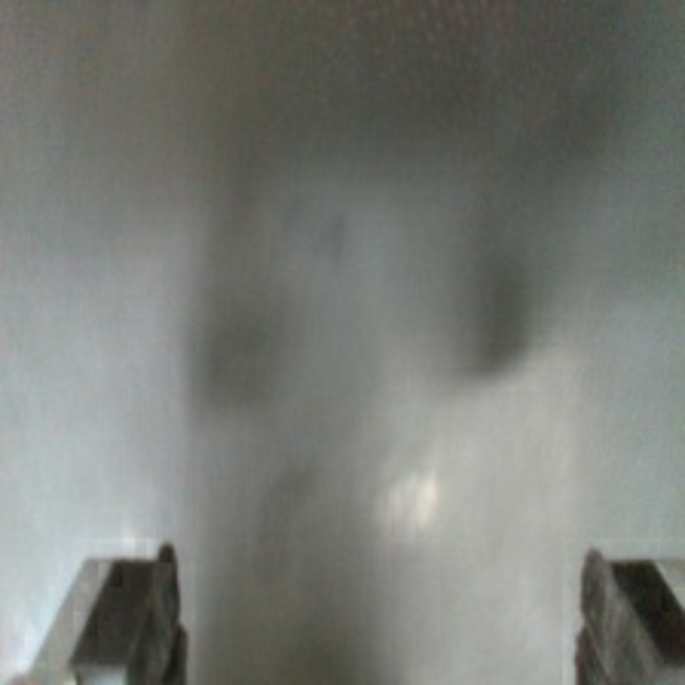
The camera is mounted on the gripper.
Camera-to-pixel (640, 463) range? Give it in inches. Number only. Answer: 4.5
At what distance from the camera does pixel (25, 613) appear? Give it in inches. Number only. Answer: 4.4
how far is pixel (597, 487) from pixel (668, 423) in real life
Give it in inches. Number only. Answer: 0.7
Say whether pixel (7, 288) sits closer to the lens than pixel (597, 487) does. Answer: yes
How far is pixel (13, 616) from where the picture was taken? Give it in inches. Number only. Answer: 4.3
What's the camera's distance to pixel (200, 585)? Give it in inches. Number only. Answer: 4.5
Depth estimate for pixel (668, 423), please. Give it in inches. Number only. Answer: 4.5
